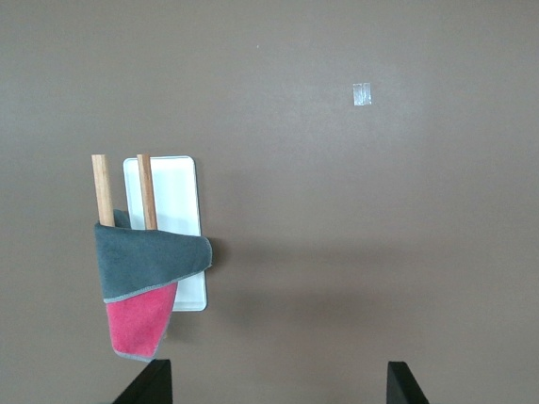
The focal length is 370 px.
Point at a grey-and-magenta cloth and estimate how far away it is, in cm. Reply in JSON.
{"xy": [143, 264], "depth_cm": 44.6}
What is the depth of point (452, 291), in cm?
56.1
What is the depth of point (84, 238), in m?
0.573
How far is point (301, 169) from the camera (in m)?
0.541
